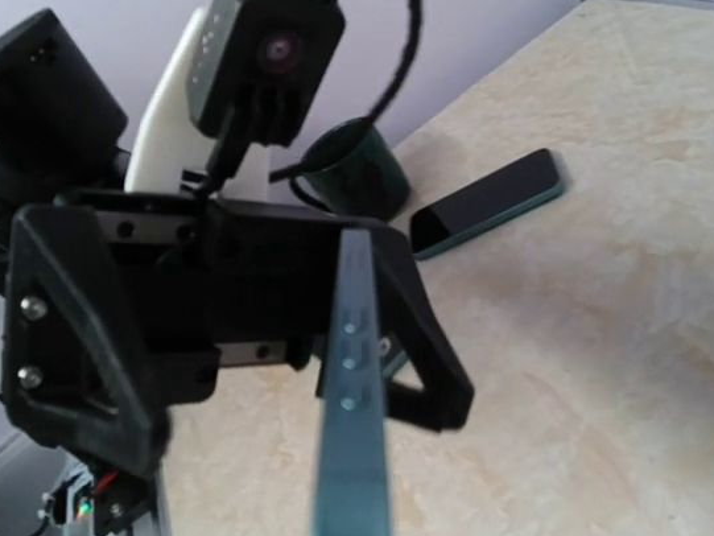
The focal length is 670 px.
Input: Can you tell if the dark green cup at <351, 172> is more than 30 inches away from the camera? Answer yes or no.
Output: no
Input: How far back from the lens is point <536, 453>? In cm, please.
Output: 38.6 centimetres
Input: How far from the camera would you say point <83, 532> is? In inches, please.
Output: 22.7 inches
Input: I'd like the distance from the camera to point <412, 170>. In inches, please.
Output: 28.5 inches
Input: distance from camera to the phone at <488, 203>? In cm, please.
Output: 58.2 centimetres
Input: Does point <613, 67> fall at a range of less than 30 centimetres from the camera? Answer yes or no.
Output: no
